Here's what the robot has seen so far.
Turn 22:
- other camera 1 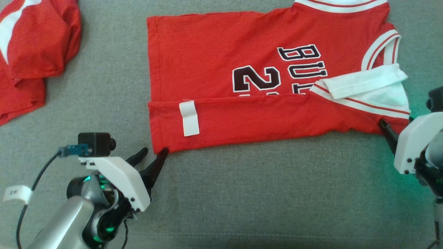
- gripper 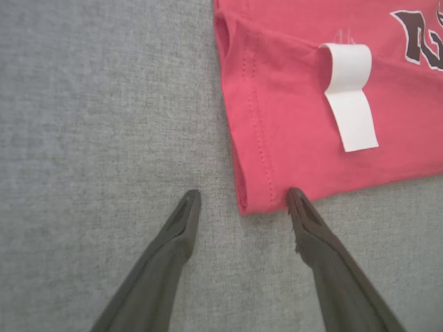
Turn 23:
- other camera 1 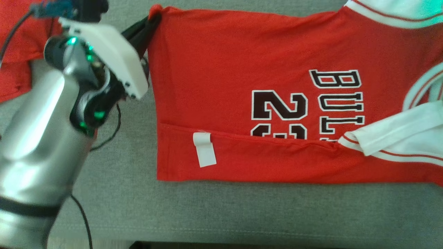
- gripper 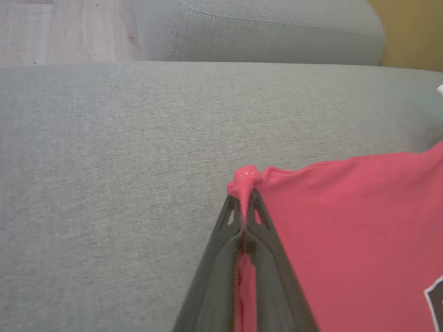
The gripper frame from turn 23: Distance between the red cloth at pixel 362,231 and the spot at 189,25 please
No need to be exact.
16 in
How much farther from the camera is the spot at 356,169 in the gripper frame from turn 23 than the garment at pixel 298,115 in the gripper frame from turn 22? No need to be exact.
3 in
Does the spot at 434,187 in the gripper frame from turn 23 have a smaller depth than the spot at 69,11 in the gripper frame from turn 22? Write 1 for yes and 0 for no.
0
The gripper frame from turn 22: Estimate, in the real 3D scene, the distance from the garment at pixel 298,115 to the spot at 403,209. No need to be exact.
4 in
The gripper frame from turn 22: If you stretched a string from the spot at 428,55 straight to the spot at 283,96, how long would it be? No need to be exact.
6 in
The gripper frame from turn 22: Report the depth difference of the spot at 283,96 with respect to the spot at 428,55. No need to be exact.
-2 in
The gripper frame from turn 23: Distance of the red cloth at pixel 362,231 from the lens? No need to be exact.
6 in
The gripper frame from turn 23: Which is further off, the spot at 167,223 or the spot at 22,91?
the spot at 22,91
